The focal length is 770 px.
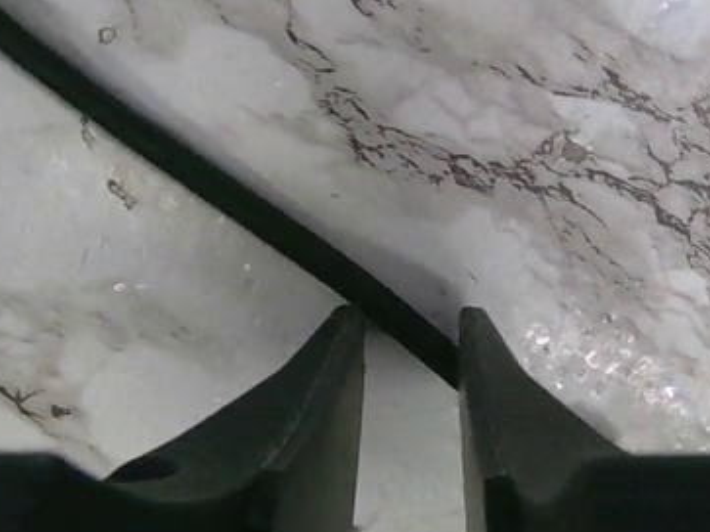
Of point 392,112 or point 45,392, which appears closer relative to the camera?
point 392,112

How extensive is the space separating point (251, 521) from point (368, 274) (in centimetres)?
8.6

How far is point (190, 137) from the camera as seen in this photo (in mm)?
142

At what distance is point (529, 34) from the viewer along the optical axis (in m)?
0.134

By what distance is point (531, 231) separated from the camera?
0.148 metres

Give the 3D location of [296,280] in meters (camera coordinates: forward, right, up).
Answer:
(0.152, -0.011, -0.003)

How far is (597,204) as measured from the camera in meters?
0.145

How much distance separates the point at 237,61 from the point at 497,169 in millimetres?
51

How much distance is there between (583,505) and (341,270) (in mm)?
114

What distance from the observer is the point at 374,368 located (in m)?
0.159

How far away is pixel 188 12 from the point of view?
134 millimetres

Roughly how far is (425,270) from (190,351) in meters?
0.049

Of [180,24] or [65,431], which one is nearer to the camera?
[180,24]

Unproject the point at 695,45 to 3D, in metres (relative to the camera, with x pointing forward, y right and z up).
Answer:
(0.134, 0.063, 0.041)

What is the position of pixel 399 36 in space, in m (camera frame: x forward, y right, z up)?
(0.135, 0.008, 0.041)

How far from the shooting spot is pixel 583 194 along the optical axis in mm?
145

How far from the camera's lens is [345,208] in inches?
5.77

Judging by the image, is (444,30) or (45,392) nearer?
(444,30)

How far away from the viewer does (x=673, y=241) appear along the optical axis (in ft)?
0.485

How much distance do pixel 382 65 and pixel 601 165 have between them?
0.151 ft
